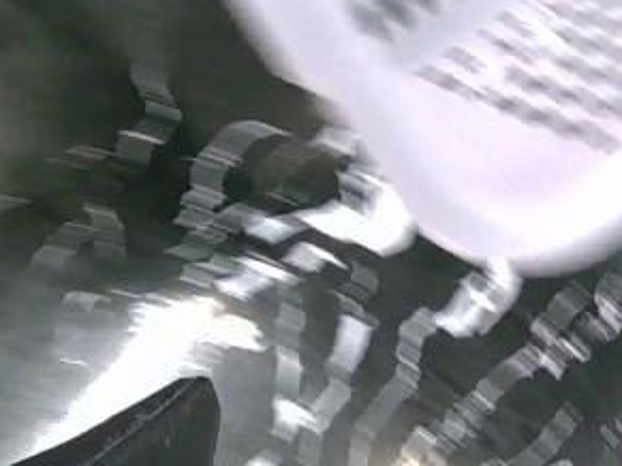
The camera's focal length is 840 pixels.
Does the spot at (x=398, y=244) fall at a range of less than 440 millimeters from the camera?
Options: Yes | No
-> Yes
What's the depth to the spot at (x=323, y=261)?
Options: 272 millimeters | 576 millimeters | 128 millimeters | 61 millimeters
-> 272 millimeters
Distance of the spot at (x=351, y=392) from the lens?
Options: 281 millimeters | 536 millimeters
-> 281 millimeters
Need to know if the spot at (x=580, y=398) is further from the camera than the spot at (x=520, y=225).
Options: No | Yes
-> Yes
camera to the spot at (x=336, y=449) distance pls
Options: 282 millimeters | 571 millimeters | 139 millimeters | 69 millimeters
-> 282 millimeters
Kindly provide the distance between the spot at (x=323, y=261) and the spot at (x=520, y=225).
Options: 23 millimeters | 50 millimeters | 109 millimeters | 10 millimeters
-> 109 millimeters
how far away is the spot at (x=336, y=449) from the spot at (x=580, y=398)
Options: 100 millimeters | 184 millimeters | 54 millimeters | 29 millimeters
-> 100 millimeters
